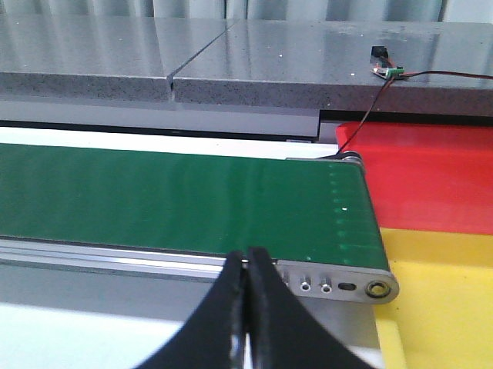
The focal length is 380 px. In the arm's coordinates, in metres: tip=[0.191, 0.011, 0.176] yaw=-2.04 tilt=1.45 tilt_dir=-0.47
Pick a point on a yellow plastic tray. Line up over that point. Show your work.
Yellow plastic tray: pixel (438, 296)
Spot straight below the gripper: below the picture
Error right in the picture ≈ 0.153 m
Error up in the picture ≈ 0.146 m
Picture right, in the arm's axes = (cos(yaw), sin(yaw)) = (cos(-2.04), sin(-2.04)) = (-0.452, -0.892)
Picture up, in the arm's axes = (-sin(yaw), cos(yaw)) = (0.892, -0.452)
Move = error right × picture right + error up × picture up = 0.153 × (-0.452, -0.892) + 0.146 × (0.892, -0.452) = (0.061, -0.202) m
Target = tip + move = (0.191, 0.011) + (0.061, -0.202) = (0.252, -0.191) m
Distance to move = √(0.061² + (-0.202)²) = 0.211 m
Lined up before the move (within 0.02 m)? 0.211 ≥ 0.02, so no
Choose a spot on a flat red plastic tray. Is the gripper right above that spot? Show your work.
Flat red plastic tray: pixel (432, 173)
Spot straight below the gripper: below the picture
Error right in the picture ≈ 0.233 m
Error up in the picture ≈ 0.347 m
Picture right, in the arm's axes = (cos(yaw), sin(yaw)) = (cos(-2.04), sin(-2.04)) = (-0.452, -0.892)
Picture up, in the arm's axes = (-sin(yaw), cos(yaw)) = (0.892, -0.452)
Move = error right × picture right + error up × picture up = 0.233 × (-0.452, -0.892) + 0.347 × (0.892, -0.452) = (0.204, -0.365) m
Target = tip + move = (0.191, 0.011) + (0.204, -0.365) = (0.395, -0.354) m
Distance to move = √(0.204² + (-0.365)²) = 0.418 m
Lined up (within 0.02 m)? 0.418 ≥ 0.02, so no
